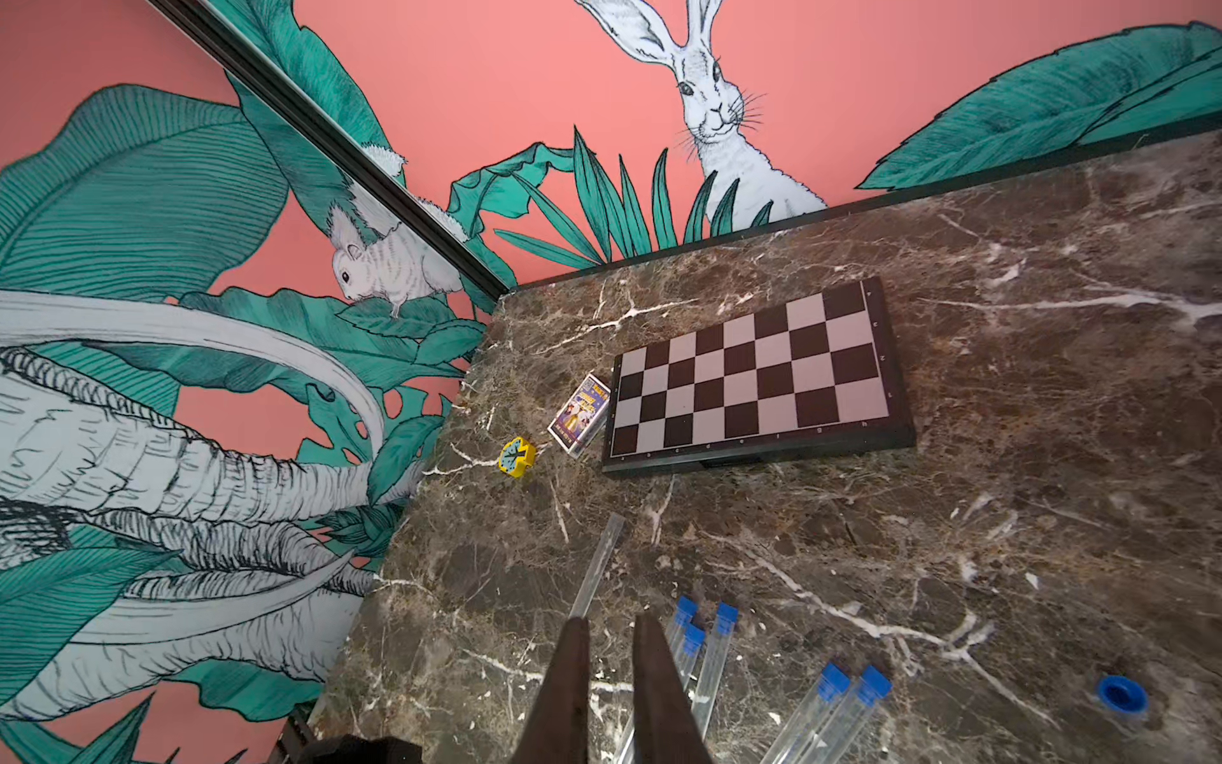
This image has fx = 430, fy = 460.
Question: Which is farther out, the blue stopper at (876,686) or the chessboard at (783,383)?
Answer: The chessboard.

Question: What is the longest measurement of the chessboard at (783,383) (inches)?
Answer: 10.7 inches.

